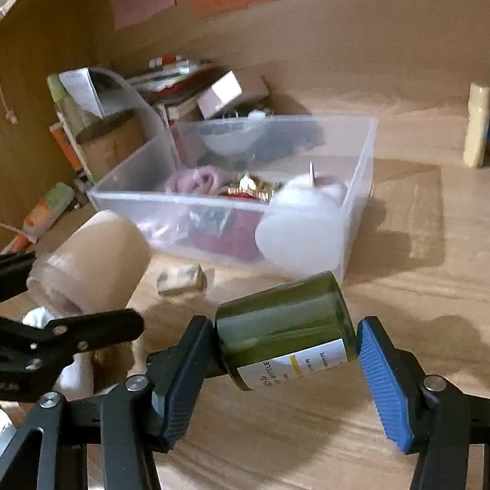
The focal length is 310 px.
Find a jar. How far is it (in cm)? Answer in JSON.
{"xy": [93, 260], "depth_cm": 14.9}
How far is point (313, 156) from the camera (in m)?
0.328
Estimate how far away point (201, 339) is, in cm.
10.2
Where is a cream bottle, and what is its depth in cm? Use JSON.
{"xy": [476, 125], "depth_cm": 27.7}
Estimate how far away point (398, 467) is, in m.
0.127
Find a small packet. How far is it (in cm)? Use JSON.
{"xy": [181, 278], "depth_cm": 24.9}
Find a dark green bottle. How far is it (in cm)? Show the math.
Position in the image: (288, 330)
Edges: (219, 353), (348, 312)
Size in pixels = sqrt((348 - 219)^2 + (353 - 312)^2) = 135 px
Real size ≈ 5.1 cm
Depth = focal length * real size / size in pixels = 310 * 5.1 / 135 = 11.7 cm
